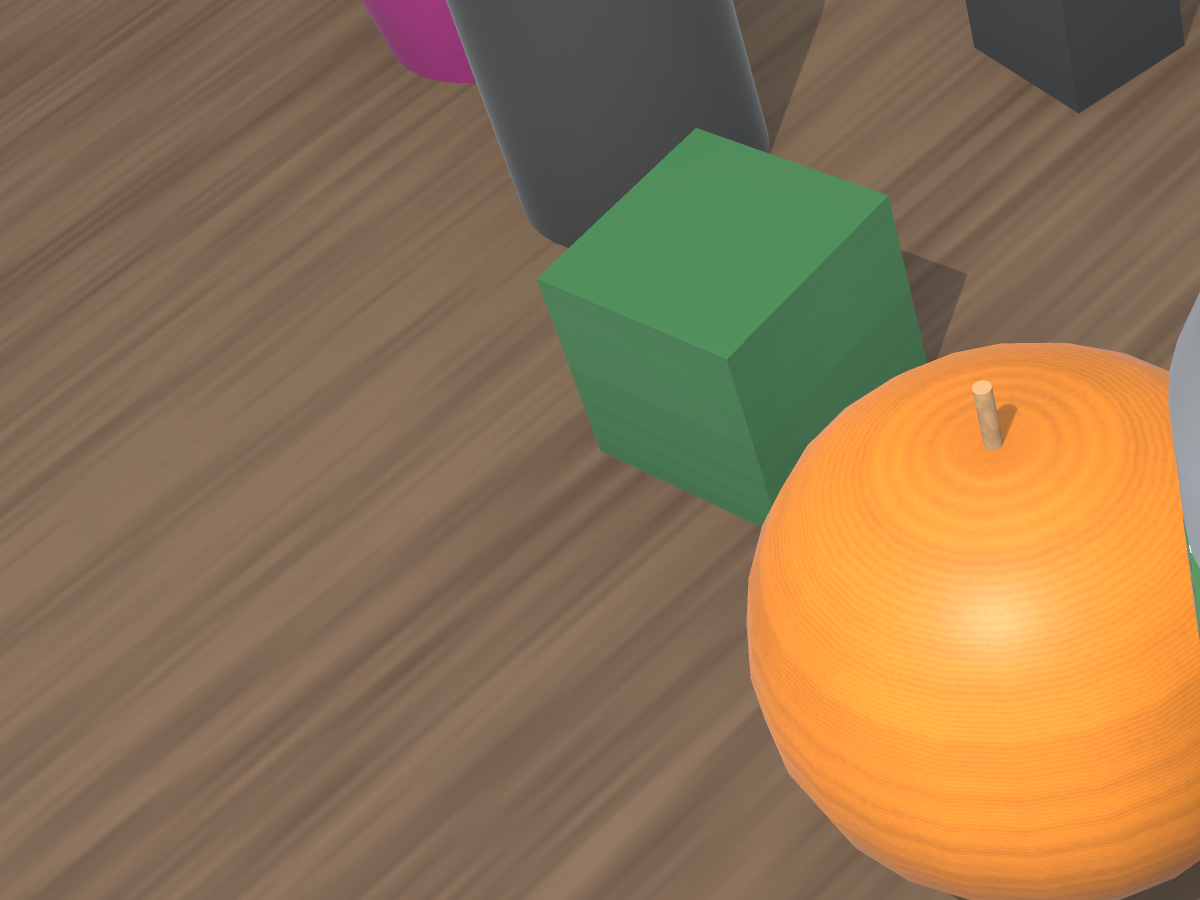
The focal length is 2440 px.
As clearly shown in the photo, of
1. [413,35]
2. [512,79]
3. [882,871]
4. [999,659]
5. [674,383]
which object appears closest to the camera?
[999,659]

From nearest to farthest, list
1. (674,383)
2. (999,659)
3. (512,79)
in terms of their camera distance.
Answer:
(999,659) → (674,383) → (512,79)

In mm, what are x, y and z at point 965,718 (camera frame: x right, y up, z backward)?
(45, -33, -302)

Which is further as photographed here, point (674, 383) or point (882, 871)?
point (674, 383)

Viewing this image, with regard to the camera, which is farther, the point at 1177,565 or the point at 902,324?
the point at 902,324

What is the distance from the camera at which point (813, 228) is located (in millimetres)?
396

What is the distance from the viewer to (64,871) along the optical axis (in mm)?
399

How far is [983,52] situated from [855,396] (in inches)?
4.20

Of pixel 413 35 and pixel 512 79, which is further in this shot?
pixel 413 35

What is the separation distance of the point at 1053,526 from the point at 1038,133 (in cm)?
17.7

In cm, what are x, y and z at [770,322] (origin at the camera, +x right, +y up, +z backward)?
(2.7, 2.0, -38.5)

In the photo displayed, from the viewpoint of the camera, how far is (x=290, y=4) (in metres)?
0.562

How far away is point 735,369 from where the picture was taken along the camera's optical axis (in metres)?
0.383

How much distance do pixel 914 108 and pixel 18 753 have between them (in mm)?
209

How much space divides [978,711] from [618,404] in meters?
0.130

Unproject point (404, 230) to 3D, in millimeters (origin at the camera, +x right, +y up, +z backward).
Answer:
(-39, 44, -493)

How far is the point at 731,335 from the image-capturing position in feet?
1.258

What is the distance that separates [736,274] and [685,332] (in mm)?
14

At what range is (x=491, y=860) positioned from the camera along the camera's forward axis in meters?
0.378

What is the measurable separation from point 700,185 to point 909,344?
45 mm

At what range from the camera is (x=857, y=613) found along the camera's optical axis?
1.014ft

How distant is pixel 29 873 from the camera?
0.400 metres

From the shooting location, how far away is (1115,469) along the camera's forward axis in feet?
1.004
